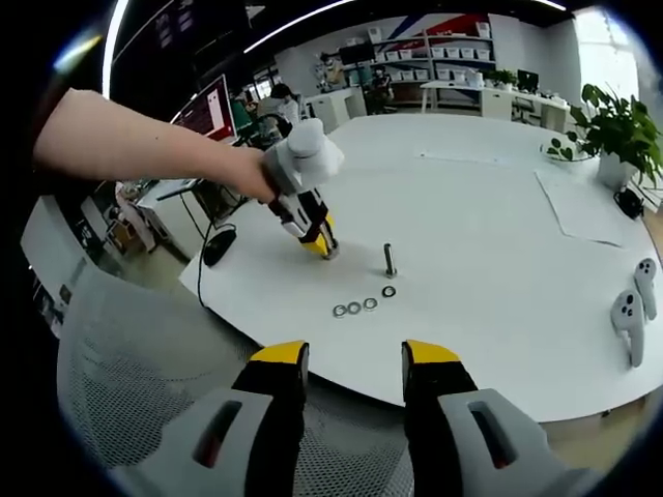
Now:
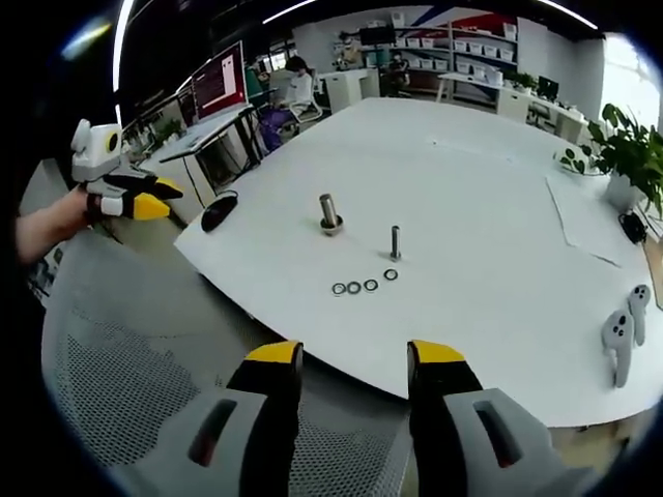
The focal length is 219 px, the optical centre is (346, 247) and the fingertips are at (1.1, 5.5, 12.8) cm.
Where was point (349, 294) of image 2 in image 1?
[350, 315]
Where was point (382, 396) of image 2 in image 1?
[387, 409]
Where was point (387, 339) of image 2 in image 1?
[388, 354]
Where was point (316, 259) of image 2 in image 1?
[316, 284]
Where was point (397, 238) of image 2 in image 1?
[390, 255]
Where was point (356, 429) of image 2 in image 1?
[363, 443]
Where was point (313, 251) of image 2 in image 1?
[312, 276]
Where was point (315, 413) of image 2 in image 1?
[321, 428]
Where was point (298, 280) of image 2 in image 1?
[300, 305]
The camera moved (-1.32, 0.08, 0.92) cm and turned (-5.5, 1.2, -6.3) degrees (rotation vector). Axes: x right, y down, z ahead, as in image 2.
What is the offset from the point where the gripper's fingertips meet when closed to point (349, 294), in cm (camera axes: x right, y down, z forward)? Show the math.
Same point in image 1: (350, 315)
Lens distortion: small
Without the rotation = (350, 315) rotated by (5.5, -1.2, 6.3) degrees = (339, 292)
Disparity in x = 339 − 349 = -10 px
Pixels from centre = 339 − 346 = -7 px
Depth = (focal length × move right − pixels from centre × move ahead) ÷ disparity = (219 × (-1.32) − (-7) × 0.92) ÷ (-10) = (-289.08 − (-6.44)) ÷ (-10) = -282.64 ÷ (-10) = 28.3 cm
Right of the camera = (x − centre x) × depth ÷ focal length = (349 − 346) × 28.3 ÷ 219 = 0.4 cm
Down from the camera = (y − centre y) × depth ÷ focal length = (294 − 247) × 28.3 ÷ 219 = 6.1 cm
Offset = (right, down, depth) − fingertips = (0.4, 6.1, 28.3) − (1.1, 5.5, 12.8) = (-0.7, 0.6, 15.5) cm
Between the fingers? no
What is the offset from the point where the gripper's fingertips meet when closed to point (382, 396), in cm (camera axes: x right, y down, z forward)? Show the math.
Same point in image 1: (387, 409)
Lens distortion: too large to triangulate
Depth ≈ 19.9 cm
Right of the camera ≈ 4.0 cm
Down from the camera ≈ 16.4 cm
Offset = (right, down, depth) − fingertips = (4.0, 16.4, 19.9) − (1.1, 5.5, 12.8) = (2.9, 10.9, 7.1) cm
Between the fingers? no
